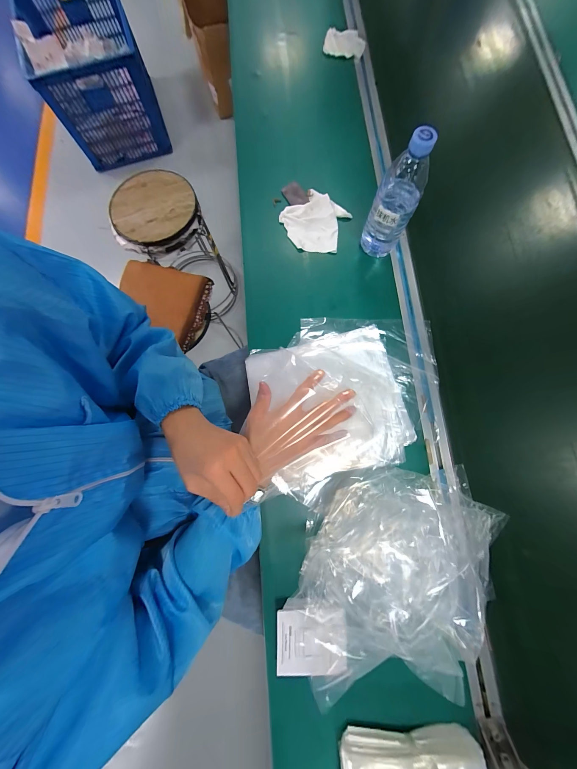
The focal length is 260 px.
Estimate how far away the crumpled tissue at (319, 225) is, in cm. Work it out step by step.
Opposite edges: (284, 207), (336, 251)
True span ≈ 13.9 cm
Span in the image = √((336 − 284)² + (251 − 207)²) = 68 px
Depth = focal length × true span / span in the image = 260 × 13.9 / 68 = 53.1 cm
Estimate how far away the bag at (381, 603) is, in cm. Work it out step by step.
Opposite edges: (329, 481), (329, 708)
True span ≈ 33.1 cm
Span in the image = 708 − 481 = 227 px
Depth = focal length × true span / span in the image = 260 × 33.1 / 227 = 37.9 cm
